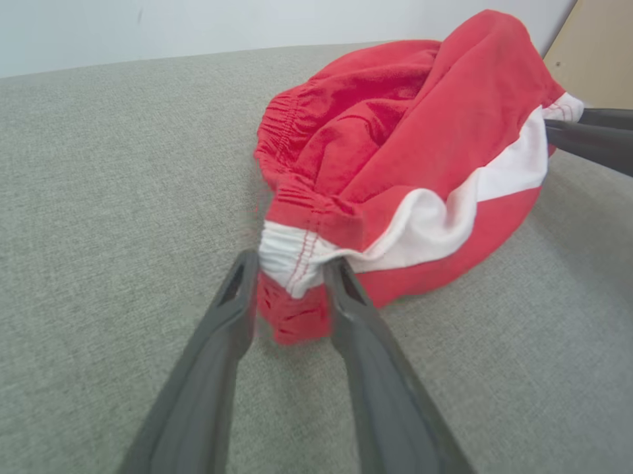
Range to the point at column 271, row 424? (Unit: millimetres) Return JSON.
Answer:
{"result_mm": 109}
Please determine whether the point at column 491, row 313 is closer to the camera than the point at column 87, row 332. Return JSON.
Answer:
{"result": false}
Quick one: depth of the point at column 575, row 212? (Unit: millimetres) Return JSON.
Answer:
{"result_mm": 257}
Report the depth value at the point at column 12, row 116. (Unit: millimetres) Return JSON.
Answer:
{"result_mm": 183}
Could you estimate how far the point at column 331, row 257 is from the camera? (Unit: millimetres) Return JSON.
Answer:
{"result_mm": 109}
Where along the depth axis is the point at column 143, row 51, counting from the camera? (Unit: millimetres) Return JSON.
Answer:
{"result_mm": 451}
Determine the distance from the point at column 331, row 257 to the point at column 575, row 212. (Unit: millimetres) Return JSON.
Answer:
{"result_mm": 243}
